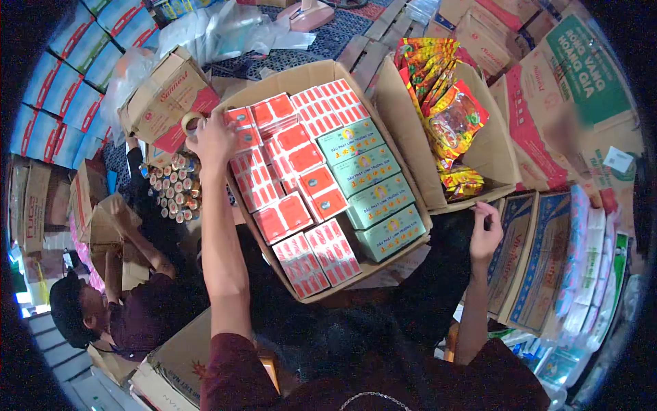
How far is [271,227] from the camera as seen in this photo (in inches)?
17.15

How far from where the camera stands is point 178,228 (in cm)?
76.8

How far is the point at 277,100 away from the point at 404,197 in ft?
1.264

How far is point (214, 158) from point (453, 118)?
570 mm

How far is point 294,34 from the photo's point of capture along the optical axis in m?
0.960

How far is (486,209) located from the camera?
0.361m

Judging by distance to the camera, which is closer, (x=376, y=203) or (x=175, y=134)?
(x=376, y=203)

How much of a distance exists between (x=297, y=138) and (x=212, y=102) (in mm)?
492

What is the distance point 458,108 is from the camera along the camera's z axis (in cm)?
44.5

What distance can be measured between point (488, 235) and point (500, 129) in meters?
0.345

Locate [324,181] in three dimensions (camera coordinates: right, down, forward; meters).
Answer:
(-0.010, -0.054, 0.458)

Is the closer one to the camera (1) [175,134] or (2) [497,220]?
(2) [497,220]

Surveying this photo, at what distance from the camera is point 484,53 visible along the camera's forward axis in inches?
20.20

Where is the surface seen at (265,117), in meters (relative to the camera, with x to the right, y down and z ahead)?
(-0.154, -0.215, 0.465)

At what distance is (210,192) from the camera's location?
31.2cm

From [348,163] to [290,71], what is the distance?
279mm

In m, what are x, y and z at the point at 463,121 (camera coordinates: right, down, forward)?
(0.365, -0.229, 0.450)

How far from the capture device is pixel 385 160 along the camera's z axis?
44.9cm

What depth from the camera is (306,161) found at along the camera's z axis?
1.458 feet

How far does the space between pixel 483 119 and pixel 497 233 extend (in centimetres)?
36.8
